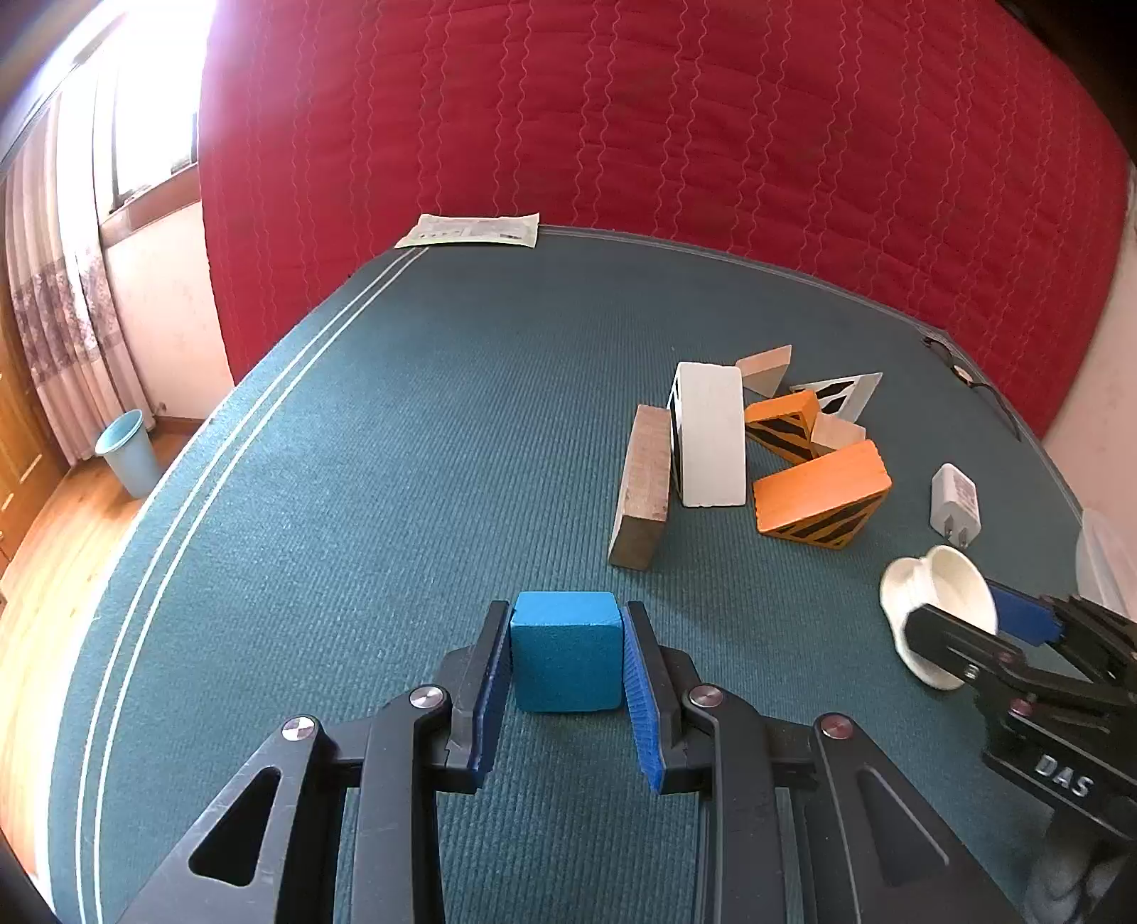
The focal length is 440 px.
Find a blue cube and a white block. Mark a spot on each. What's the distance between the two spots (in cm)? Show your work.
Blue cube: at (566, 637), depth ≈ 10.8 cm
White block: at (708, 431), depth ≈ 17.2 cm
Difference across the image ≈ 8.5 cm
Depth difference = 17.2 - 10.8 = 6.4 cm
Total distance = sqrt(difference across the image^2 + depth difference^2) = sqrt(8.5^2 + 6.4^2) = 10.6 cm
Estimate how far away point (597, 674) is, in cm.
11.1
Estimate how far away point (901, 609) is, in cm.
13.4
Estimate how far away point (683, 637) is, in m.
0.136
